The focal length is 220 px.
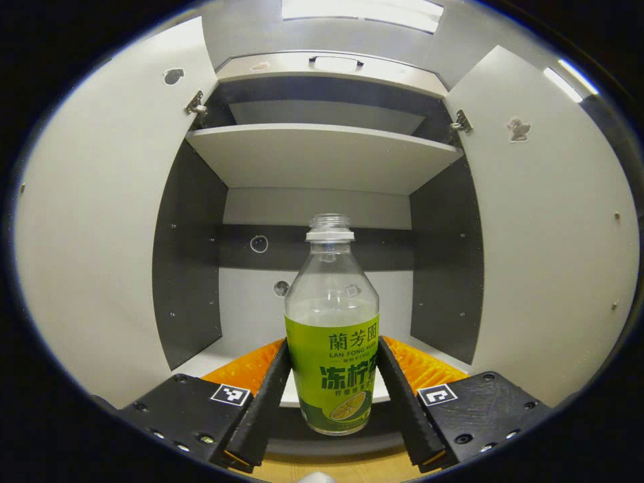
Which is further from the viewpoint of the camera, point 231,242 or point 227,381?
point 231,242

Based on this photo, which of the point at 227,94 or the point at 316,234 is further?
the point at 227,94

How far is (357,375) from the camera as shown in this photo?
4.12 inches

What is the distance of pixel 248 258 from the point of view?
1.526ft

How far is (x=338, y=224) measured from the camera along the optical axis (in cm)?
12.6

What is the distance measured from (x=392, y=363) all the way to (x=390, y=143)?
0.34m

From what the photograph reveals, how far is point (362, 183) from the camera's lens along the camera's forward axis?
0.48m

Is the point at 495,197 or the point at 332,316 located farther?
the point at 495,197

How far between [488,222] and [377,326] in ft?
0.86

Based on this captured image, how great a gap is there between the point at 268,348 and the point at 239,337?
0.39m

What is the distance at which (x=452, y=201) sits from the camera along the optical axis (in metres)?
0.34

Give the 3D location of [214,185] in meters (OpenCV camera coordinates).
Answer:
(-0.233, -0.137, 0.408)

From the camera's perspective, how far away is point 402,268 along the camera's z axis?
507 millimetres

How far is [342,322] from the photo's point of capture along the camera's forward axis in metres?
0.10

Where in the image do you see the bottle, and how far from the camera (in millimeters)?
(332,335), 102 millimeters

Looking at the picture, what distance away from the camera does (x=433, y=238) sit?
418 mm

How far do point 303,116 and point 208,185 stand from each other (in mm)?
276

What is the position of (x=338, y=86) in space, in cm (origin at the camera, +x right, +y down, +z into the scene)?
(2.6, -33.9, 30.9)
